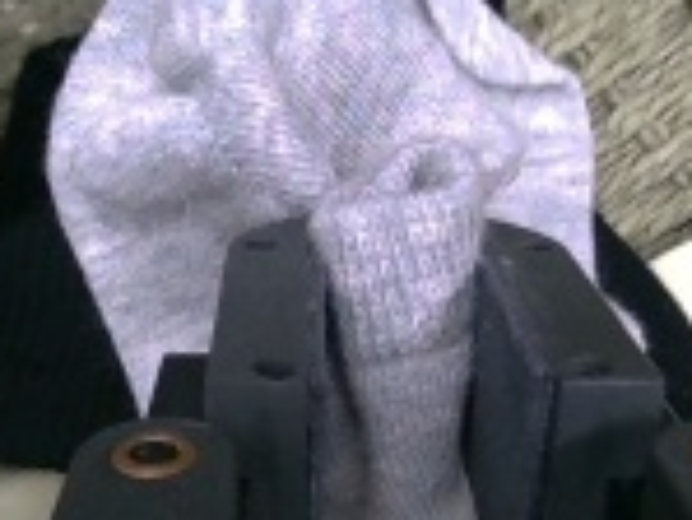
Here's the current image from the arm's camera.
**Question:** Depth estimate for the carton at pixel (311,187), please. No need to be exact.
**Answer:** not in the image

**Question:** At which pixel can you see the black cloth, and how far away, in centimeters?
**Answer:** (34,327), 17 cm

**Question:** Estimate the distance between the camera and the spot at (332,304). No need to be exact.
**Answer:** 11 cm

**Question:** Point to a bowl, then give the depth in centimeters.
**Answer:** not visible

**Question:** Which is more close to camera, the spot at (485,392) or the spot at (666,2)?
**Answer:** the spot at (485,392)

